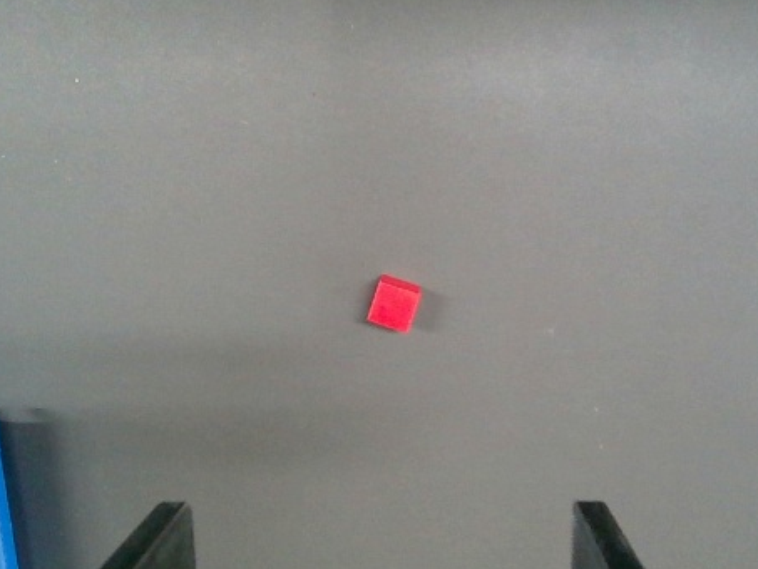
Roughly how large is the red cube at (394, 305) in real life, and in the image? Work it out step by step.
Physical size ≈ 4.2 cm
Endpoints: (388, 327), (402, 280)
Size in pixels = √((402 − 388)² + (327 − 280)²) = 49 px
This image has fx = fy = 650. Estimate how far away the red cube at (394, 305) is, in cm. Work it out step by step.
Depth = focal length × physical size / size in pixels = 650 × 4.2 / 49 = 55.7 cm
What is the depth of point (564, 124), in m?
0.547
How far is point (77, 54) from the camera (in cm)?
53.5
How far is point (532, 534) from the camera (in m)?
0.623
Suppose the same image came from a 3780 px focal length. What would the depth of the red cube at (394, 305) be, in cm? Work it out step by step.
Depth = focal length × physical size / size in pixels = 3780 × 4.2 / 49 = 324.0 cm
